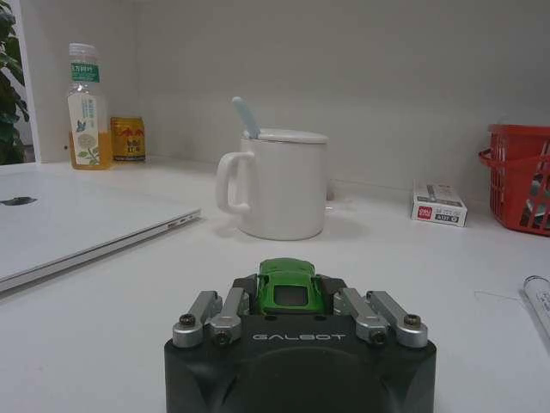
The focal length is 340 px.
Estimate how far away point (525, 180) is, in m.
0.357
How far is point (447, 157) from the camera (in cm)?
53.2
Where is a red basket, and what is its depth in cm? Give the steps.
Position in the image: (516, 157)
Edges: (514, 125), (514, 229)
Apparent size = 229 - 125 = 104 px
Actual size ≈ 11.6 cm
Distance = focal length * actual size / apparent size = 340 * 11.6 / 104 = 37.9 cm
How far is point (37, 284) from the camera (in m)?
0.210
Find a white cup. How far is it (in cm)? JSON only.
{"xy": [281, 171], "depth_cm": 29.5}
